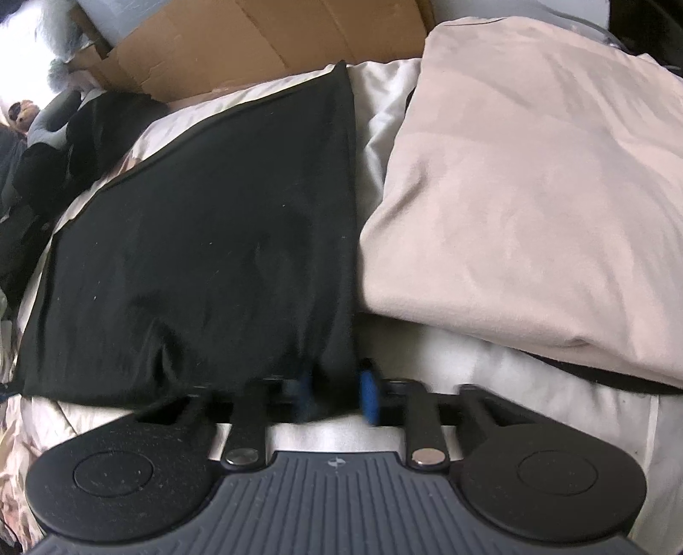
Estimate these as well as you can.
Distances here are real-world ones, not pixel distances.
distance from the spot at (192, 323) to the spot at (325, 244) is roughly 4 inches
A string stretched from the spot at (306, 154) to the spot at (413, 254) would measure 6 inches.
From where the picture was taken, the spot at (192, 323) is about 7 inches away.
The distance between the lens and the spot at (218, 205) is 10 inches.
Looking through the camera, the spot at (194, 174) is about 12 inches away.
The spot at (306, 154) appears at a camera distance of 9 inches.
